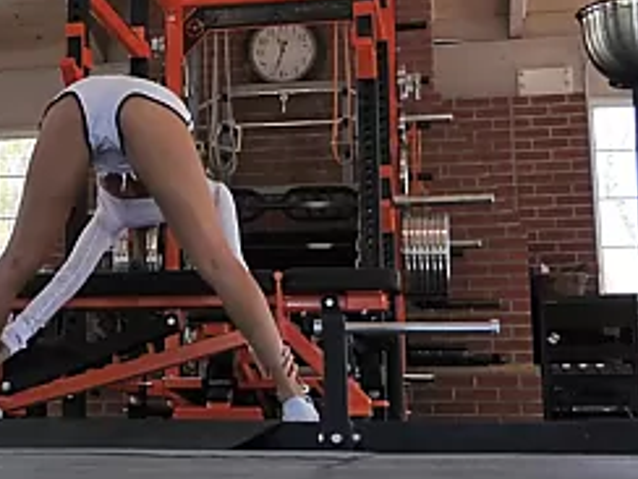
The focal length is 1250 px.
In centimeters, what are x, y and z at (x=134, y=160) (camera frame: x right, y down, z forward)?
(-40, -17, 269)

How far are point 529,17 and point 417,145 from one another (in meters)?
1.60

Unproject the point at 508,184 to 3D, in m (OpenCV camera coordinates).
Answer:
(1.15, -0.34, 7.93)

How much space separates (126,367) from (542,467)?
2.21 m

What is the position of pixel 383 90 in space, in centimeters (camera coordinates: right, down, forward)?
(26, -62, 529)

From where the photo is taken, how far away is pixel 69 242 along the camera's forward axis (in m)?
4.77

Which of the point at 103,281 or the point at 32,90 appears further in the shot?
the point at 32,90

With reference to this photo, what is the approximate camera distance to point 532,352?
7570 mm

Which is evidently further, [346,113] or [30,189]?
[346,113]

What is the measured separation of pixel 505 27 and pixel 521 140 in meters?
0.89

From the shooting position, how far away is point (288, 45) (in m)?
7.68

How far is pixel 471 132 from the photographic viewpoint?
8.04m

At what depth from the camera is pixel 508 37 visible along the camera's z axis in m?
8.48

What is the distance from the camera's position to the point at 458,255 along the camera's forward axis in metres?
7.65

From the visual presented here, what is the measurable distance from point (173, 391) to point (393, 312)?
1.03m

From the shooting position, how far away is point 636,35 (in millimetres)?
2821

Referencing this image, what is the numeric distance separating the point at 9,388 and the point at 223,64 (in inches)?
165

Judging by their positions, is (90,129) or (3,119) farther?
(3,119)

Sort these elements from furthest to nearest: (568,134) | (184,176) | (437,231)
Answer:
1. (568,134)
2. (437,231)
3. (184,176)

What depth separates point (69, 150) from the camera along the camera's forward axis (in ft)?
8.96

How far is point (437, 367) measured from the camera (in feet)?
23.2

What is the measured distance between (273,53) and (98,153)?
16.5ft

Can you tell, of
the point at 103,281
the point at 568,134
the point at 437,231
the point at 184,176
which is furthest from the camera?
the point at 568,134
